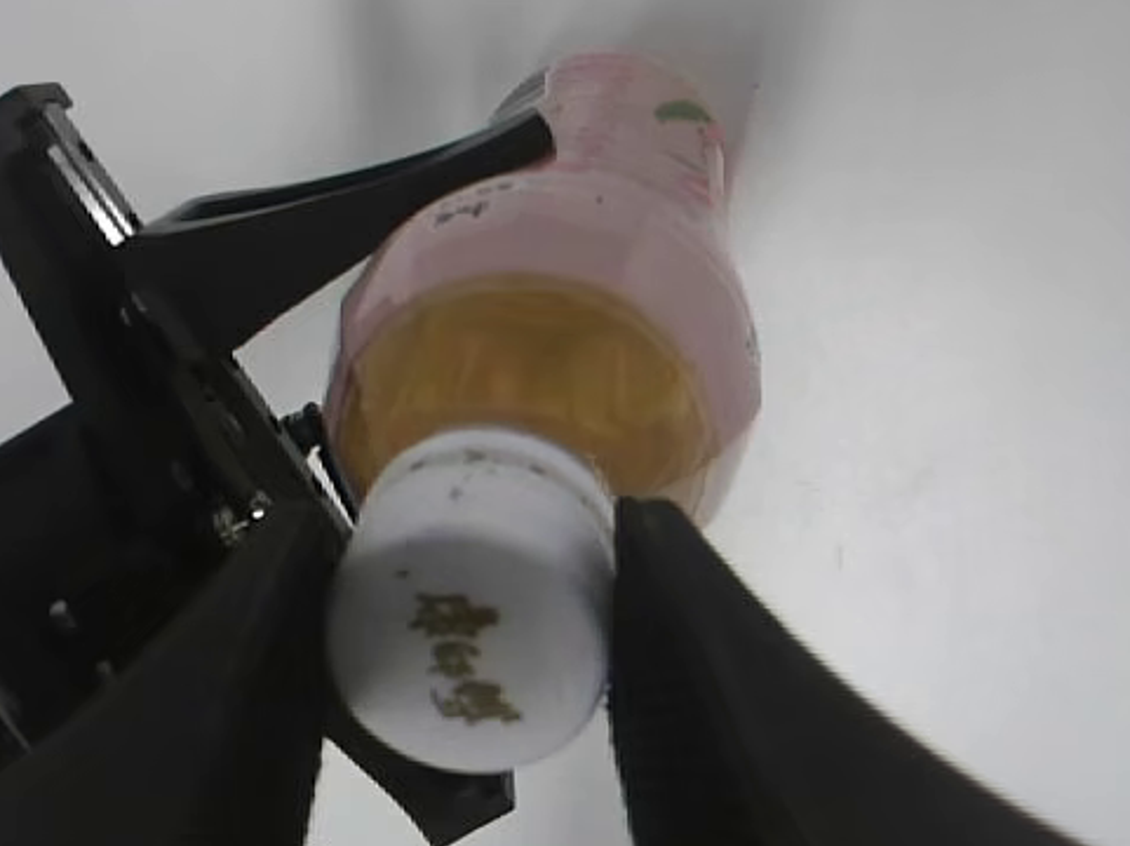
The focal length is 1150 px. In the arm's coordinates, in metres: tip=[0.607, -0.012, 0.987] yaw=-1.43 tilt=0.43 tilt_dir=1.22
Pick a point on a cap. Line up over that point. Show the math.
Cap: at (471, 630)
Spot straight below the gripper: (476, 582)
Error right in the picture ≈ 0.003 m
Error up in the picture ≈ 0.000 m
Picture right, in the arm's axes = (cos(yaw), sin(yaw)) = (cos(-1.43), sin(-1.43)) = (0.140, -0.990)
Picture up, in the arm's axes = (-sin(yaw), cos(yaw)) = (0.990, 0.140)
Move = error right × picture right + error up × picture up = 0.003 × (0.140, -0.990) + 0.000 × (0.990, 0.140) = (0.000, -0.003) m
Target = tip + move = (0.607, -0.012) + (0.000, -0.003) = (0.607, -0.015) m
Distance to move = √(0.000² + (-0.003)²) = 0.003 m
Lined up before moving (within 0.02 m)? 0.003 < 0.02, so yes
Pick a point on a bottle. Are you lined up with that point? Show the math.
Bottle: at (553, 323)
Spot straight below the gripper: (476, 582)
Error right in the picture ≈ -0.001 m
Error up in the picture ≈ 0.022 m
Picture right, in the arm's axes = (cos(yaw), sin(yaw)) = (cos(-1.43), sin(-1.43)) = (0.140, -0.990)
Picture up, in the arm's axes = (-sin(yaw), cos(yaw)) = (0.990, 0.140)
Move = error right × picture right + error up × picture up = -0.001 × (0.140, -0.990) + 0.022 × (0.990, 0.140) = (0.022, 0.004) m
Target = tip + move = (0.607, -0.012) + (0.022, 0.004) = (0.629, -0.008) m
Distance to move = √(0.022² + 0.004²) = 0.022 m
Lined up (within 0.02 m)? 0.022 ≥ 0.02, so no
